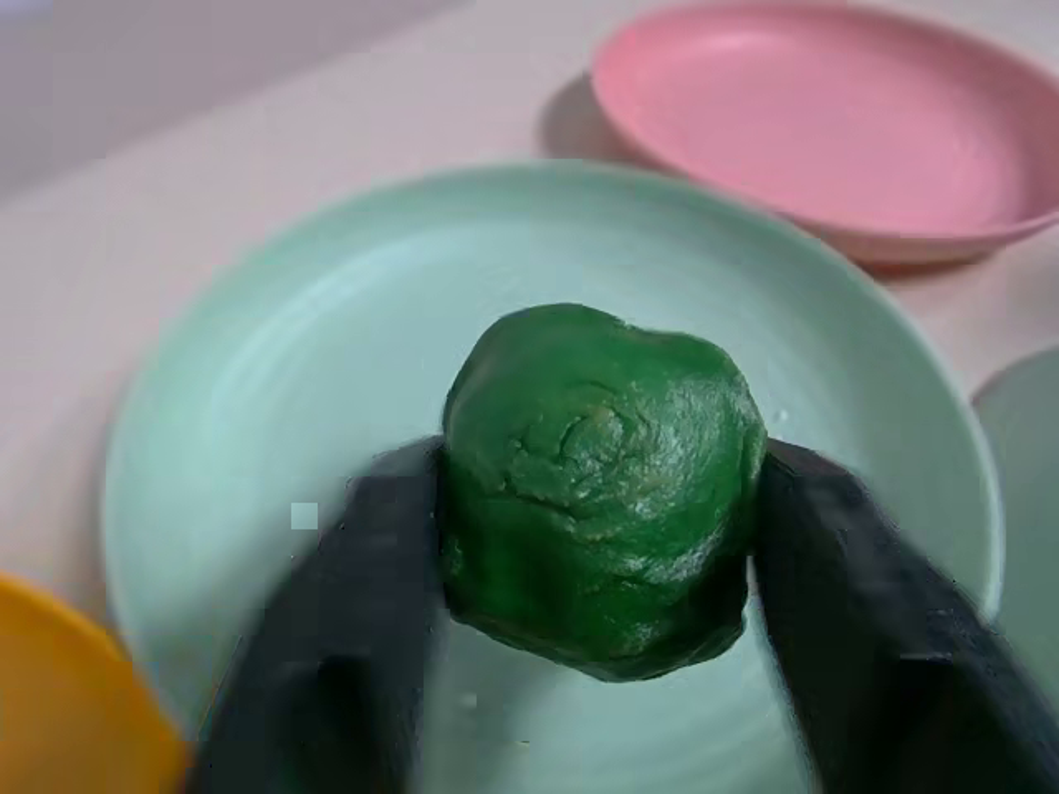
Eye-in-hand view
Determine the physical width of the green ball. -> 4.1cm
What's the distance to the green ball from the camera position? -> 8.0cm
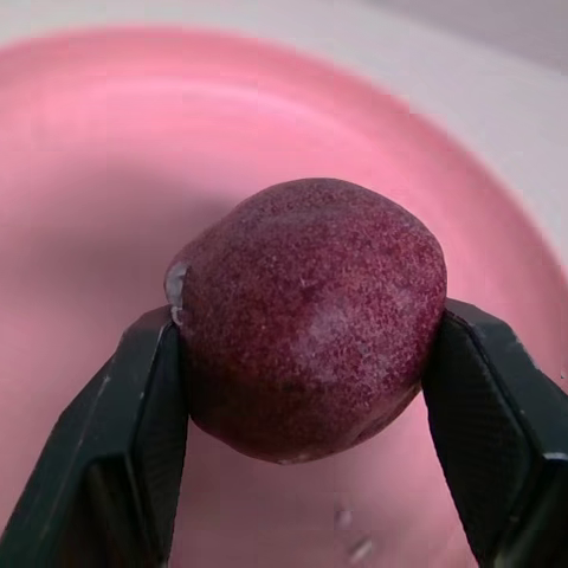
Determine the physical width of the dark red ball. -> 4.7cm
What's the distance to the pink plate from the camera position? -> 14.3cm
